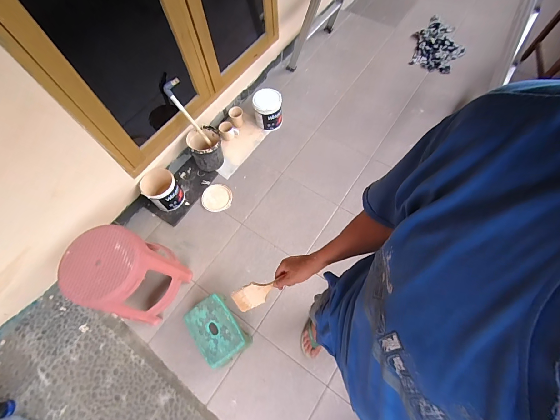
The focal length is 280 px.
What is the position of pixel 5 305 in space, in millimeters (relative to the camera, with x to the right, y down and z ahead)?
(-1231, 429, 1258)

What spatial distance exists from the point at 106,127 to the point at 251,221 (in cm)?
81.4

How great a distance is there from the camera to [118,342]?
1.319 metres

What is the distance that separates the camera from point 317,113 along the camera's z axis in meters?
1.919

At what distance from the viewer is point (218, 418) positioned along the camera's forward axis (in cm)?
121.3

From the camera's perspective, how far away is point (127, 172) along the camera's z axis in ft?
4.689

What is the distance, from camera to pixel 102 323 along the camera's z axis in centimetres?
134.7

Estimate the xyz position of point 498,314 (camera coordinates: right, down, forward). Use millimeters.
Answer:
(138, 66, 177)

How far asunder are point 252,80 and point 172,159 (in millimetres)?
827

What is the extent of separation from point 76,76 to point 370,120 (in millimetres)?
1606

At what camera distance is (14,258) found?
3.935 ft

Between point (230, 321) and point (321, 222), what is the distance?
27.52 inches

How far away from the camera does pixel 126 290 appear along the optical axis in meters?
1.003

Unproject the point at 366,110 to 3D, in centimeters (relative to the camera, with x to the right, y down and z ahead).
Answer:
(58.2, -67.1, 188.5)

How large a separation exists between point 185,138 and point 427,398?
160.1 centimetres

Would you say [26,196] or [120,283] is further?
[26,196]

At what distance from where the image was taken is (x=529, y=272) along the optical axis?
164mm

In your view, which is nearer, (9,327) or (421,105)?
(9,327)

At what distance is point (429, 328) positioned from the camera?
0.219m

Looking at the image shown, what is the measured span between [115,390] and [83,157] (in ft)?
3.353

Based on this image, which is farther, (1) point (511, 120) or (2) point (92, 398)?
(2) point (92, 398)

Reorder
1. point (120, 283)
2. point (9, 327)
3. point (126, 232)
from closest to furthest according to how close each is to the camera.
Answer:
point (120, 283)
point (126, 232)
point (9, 327)

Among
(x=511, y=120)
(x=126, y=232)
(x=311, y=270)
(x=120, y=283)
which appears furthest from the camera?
(x=126, y=232)
